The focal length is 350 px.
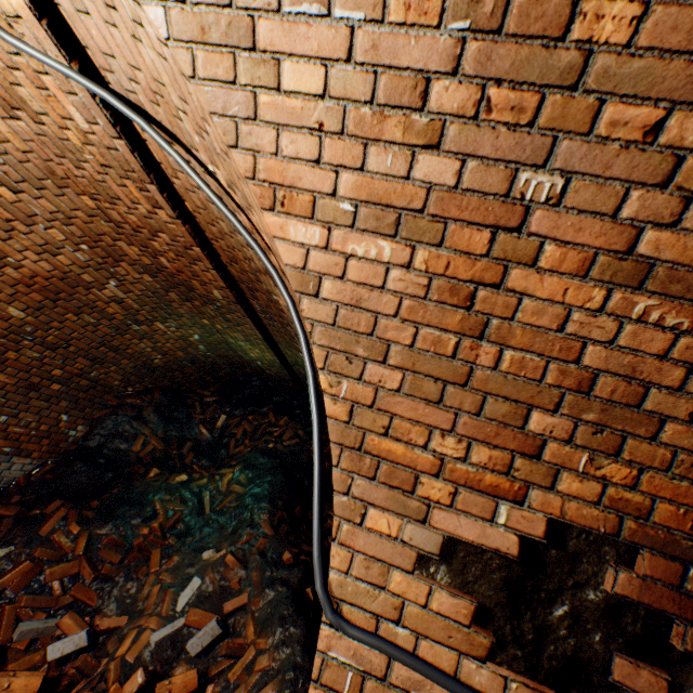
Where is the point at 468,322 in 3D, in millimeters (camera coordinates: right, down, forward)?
(435, -87, 1238)

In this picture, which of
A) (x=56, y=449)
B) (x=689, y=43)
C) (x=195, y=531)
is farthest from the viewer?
(x=56, y=449)

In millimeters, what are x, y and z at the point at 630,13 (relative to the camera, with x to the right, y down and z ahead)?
(667, -781, 813)

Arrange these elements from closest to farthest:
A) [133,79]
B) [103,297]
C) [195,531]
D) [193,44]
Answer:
1. [193,44]
2. [133,79]
3. [103,297]
4. [195,531]

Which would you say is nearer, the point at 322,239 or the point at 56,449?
the point at 322,239

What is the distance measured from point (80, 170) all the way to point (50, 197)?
0.77 m

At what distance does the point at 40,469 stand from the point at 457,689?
5.94 metres

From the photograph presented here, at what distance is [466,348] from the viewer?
1260 millimetres

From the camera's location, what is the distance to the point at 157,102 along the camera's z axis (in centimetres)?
165

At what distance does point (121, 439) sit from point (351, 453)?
555cm

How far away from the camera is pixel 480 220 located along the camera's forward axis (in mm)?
1120

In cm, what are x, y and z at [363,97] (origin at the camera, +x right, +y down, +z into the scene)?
(5, -76, 106)

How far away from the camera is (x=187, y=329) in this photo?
16.8ft

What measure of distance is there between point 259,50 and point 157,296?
3797 millimetres

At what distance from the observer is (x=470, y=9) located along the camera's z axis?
0.89m

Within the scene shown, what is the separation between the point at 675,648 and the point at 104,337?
570cm

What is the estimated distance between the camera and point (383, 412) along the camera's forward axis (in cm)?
137

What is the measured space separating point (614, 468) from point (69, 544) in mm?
4892

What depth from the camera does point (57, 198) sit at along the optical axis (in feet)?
9.35

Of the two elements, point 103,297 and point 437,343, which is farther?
point 103,297

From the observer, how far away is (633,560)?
3.96ft

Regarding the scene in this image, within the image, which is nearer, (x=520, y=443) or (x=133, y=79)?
(x=520, y=443)

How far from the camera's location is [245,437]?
20.5 feet
